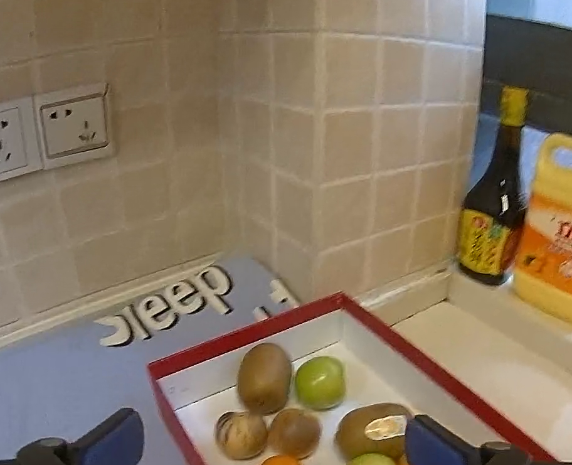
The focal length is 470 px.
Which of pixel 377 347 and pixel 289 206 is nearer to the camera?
pixel 377 347

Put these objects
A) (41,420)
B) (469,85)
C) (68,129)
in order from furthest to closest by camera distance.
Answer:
(469,85) → (68,129) → (41,420)

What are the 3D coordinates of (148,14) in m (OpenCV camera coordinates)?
(-0.153, -0.256, 0.488)

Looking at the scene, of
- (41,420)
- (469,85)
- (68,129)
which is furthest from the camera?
(469,85)

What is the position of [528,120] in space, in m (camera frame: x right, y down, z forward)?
(0.307, -0.153, 0.538)

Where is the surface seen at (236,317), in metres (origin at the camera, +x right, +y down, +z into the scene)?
(-0.058, 0.098, 0.544)

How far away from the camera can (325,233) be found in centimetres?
49.4

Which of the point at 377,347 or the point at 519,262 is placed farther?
the point at 519,262

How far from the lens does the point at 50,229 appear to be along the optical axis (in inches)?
19.81

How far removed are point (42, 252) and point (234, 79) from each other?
0.304 metres

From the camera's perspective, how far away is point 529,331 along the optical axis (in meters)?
0.544

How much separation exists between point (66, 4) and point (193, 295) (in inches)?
14.83

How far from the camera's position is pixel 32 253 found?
49.8 cm

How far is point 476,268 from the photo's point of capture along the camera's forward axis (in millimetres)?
606

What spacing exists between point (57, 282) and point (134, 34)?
30.9 cm

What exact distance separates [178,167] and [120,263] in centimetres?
14.1

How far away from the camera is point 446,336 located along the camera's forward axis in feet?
1.886

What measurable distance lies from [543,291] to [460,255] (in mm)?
131

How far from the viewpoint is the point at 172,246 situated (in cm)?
61.0

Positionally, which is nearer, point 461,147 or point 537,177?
point 537,177

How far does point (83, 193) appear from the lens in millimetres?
516

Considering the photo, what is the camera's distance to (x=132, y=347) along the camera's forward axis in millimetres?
508

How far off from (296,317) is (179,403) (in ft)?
0.478
